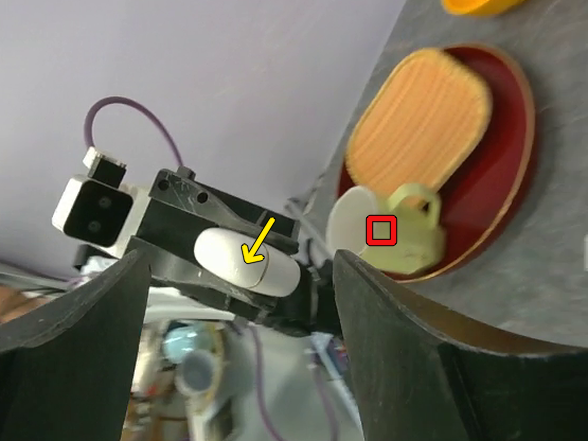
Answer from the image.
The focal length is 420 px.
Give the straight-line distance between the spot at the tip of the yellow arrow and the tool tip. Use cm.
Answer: 3.5
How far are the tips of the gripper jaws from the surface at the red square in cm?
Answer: 28.9
